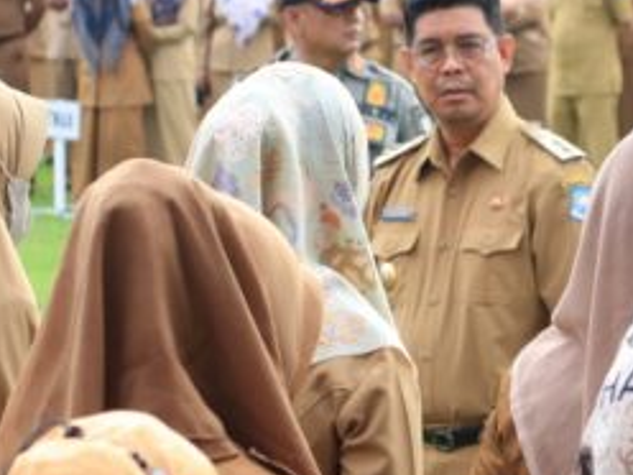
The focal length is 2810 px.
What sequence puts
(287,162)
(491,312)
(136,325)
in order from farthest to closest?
(491,312), (287,162), (136,325)

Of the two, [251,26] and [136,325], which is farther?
[251,26]

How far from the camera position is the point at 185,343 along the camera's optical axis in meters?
3.72

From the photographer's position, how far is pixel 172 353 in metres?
3.66

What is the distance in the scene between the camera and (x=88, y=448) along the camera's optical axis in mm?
2830

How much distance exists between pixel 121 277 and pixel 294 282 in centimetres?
48

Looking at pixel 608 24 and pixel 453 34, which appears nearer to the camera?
pixel 453 34

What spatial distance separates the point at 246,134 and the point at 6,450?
4.83 ft

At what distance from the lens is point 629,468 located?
11.2 feet

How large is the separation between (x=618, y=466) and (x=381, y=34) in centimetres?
1544

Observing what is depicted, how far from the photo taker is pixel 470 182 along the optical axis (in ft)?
20.6

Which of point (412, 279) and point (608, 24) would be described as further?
point (608, 24)

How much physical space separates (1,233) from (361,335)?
1.08m

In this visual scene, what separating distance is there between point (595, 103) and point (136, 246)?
14342 mm

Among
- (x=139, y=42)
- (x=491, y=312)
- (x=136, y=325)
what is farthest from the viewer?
(x=139, y=42)

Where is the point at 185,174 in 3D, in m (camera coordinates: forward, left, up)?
(3.84, 0.18, 0.09)

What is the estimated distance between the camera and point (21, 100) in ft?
19.3

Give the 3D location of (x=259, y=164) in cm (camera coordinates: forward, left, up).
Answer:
(514, 10, 13)

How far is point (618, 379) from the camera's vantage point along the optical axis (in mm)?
3457

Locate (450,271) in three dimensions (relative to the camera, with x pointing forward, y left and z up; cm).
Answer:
(615, -29, -8)

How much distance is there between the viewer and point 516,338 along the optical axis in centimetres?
599

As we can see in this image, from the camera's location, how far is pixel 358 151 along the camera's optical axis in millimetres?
5282

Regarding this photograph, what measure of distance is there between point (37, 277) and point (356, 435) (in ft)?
32.0
